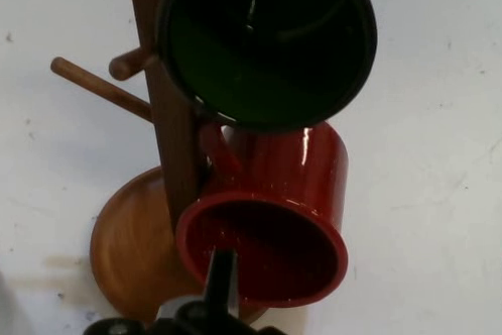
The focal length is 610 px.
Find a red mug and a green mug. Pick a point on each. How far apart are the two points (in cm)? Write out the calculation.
Red mug: pixel (283, 204), depth ≈ 31.9 cm
Green mug: pixel (268, 27), depth ≈ 32.4 cm
Gap in the image plane ≈ 9.4 cm
Depth gap = 32.4 − 31.9 = 0.5 cm
Total distance = √(gap in the image plane² + depth gap²) = √(9.4² + 0.5²) = 9.4 cm
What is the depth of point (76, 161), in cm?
51.4
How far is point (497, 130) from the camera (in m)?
0.53
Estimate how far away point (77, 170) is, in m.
0.51
